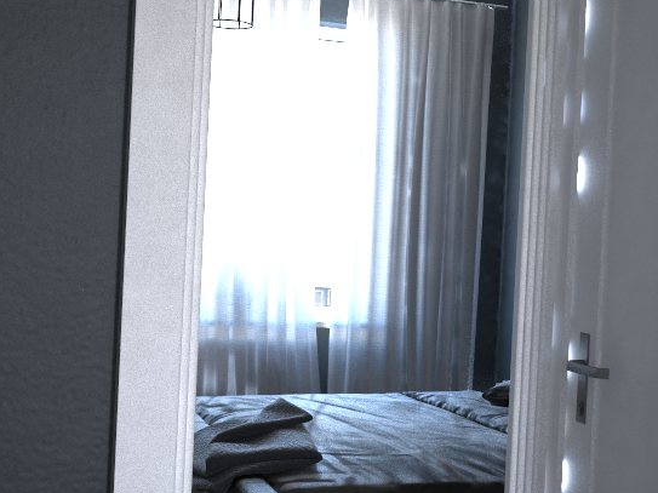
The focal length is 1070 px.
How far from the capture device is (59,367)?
138 cm

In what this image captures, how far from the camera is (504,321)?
6760mm

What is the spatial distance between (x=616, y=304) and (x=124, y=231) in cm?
136

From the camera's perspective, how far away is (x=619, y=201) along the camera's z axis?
2384 millimetres

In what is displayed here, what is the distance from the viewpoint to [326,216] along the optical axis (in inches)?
263

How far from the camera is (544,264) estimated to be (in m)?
2.59

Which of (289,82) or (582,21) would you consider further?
(289,82)

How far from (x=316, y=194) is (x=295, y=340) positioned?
102cm

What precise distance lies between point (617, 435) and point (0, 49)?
160 cm

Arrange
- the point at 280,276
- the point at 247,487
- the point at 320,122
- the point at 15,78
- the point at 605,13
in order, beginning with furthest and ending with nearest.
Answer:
the point at 320,122
the point at 280,276
the point at 247,487
the point at 605,13
the point at 15,78

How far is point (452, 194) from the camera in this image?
643cm

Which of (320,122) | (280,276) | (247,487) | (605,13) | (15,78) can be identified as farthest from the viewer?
(320,122)

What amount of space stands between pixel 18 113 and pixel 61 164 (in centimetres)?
8

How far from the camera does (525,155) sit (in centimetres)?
261

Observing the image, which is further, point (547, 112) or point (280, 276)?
point (280, 276)

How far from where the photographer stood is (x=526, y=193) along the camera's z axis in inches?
103

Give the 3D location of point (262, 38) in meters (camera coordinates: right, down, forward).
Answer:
(-0.38, -1.18, 6.10)

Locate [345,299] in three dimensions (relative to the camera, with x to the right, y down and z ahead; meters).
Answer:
(0.10, 0.31, 6.29)

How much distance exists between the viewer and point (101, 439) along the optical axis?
4.57 ft

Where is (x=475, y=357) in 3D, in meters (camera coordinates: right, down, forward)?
(0.93, 0.71, 6.80)

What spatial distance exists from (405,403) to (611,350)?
2494 mm

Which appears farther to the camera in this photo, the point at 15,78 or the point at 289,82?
the point at 289,82

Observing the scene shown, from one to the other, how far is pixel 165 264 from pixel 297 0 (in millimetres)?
4986
